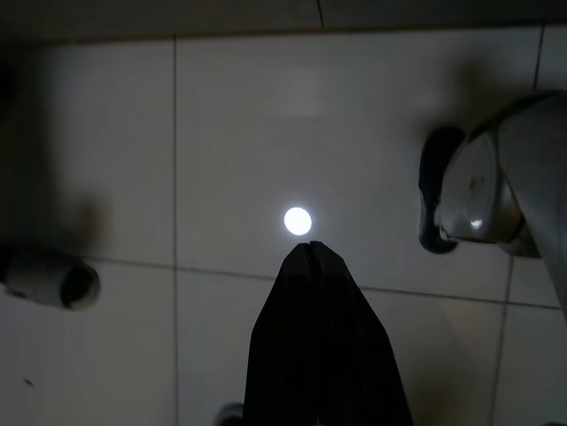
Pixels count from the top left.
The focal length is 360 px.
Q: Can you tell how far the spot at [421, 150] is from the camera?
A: I'd estimate 57.0 centimetres.
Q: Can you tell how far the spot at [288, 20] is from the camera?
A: I'd estimate 53.0 centimetres.
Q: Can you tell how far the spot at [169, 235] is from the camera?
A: I'd estimate 70.1 centimetres.
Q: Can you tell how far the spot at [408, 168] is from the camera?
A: I'd estimate 58.0 centimetres.
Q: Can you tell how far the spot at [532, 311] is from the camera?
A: I'd estimate 57.4 centimetres.
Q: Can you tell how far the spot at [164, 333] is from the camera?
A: I'd estimate 72.6 centimetres.
